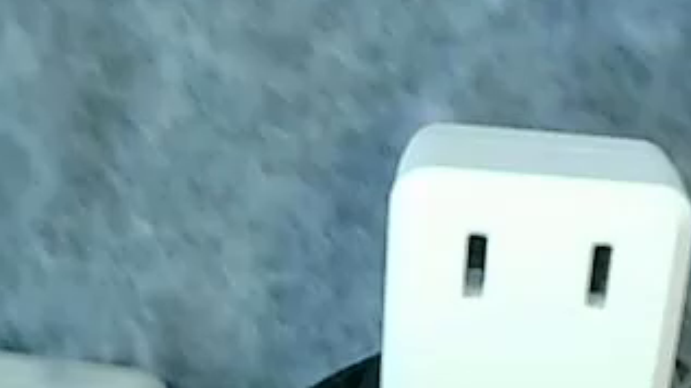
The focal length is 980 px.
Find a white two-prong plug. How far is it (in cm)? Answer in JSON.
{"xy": [541, 249], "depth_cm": 10.5}
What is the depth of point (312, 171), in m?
0.14
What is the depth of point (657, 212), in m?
0.10
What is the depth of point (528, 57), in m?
0.13
